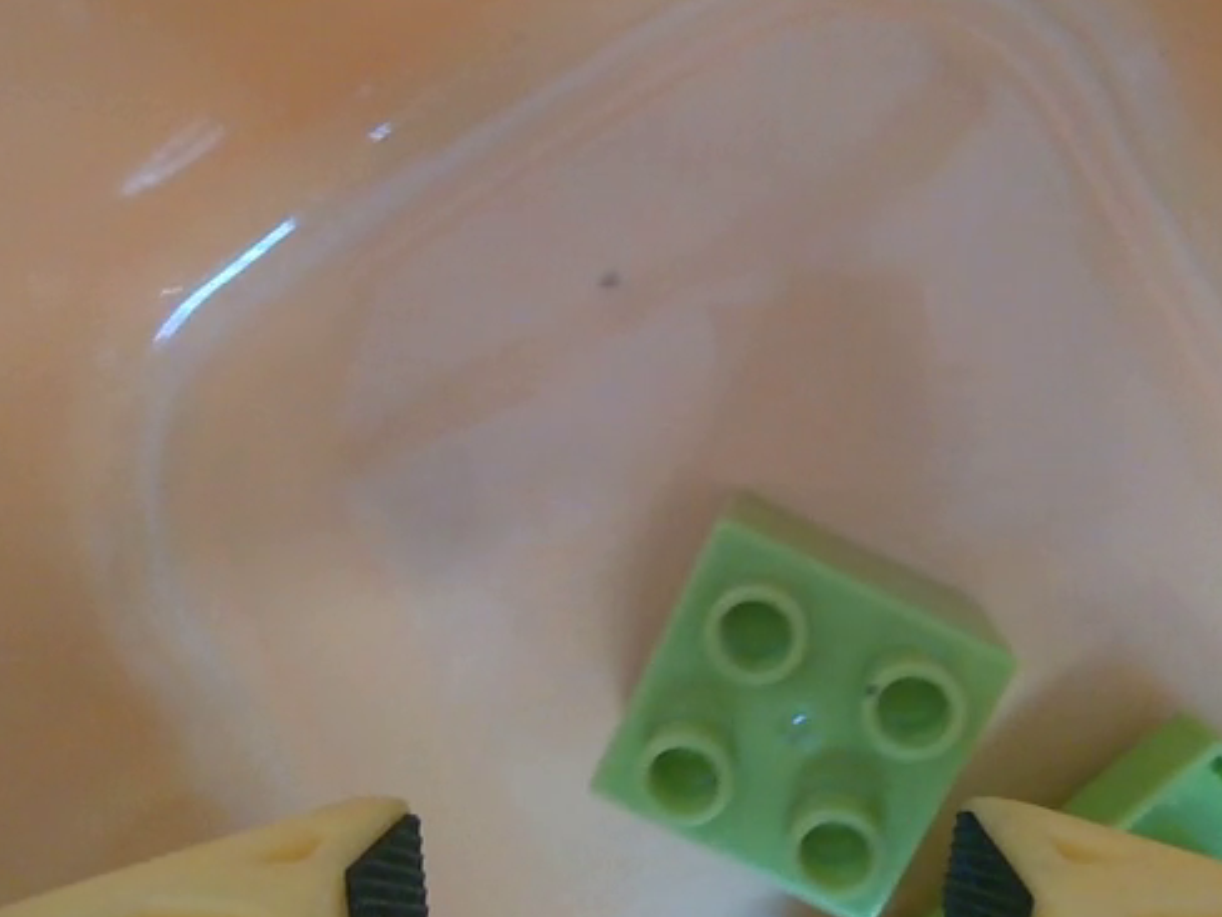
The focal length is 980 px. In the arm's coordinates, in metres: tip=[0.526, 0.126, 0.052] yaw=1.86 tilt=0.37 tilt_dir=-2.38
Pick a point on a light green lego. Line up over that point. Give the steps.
Light green lego: at (1185, 790)
Spot straight below the gripper: (691, 826)
Gap right in the picture ≈ 0.049 m
Gap up in the picture ≈ 0.002 m
Picture right, in the arm's axes = (cos(yaw), sin(yaw)) = (cos(1.86), sin(1.86)) = (-0.285, 0.958)
Picture up, in the arm's axes = (-sin(yaw), cos(yaw)) = (-0.958, -0.285)
Move = gap right × picture right + gap up × picture up = 0.049 × (-0.285, 0.958) + 0.002 × (-0.958, -0.285) = (-0.016, 0.046) m
New position = tip + move = (0.526, 0.126) + (-0.016, 0.046) = (0.510, 0.172) m
Distance to move = √((-0.016)² + 0.046²) = 0.049 m
Lined up before the move (within 0.02 m)? 0.049 ≥ 0.02, so no
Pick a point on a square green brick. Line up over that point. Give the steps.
Square green brick: at (812, 702)
Spot straight below the gripper: (691, 826)
Gap right in the picture ≈ 0.011 m
Gap up in the picture ≈ 0.013 m
Picture right, in the arm's axes = (cos(yaw), sin(yaw)) = (cos(1.86), sin(1.86)) = (-0.285, 0.958)
Picture up, in the arm's axes = (-sin(yaw), cos(yaw)) = (-0.958, -0.285)
Move = gap right × picture right + gap up × picture up = 0.011 × (-0.285, 0.958) + 0.013 × (-0.958, -0.285) = (-0.016, 0.007) m
New position = tip + move = (0.526, 0.126) + (-0.016, 0.007) = (0.510, 0.133) m
Distance to move = √((-0.016)² + 0.007²) = 0.017 m
Lined up before the move (within 0.02 m)? 0.017 < 0.02, so yes
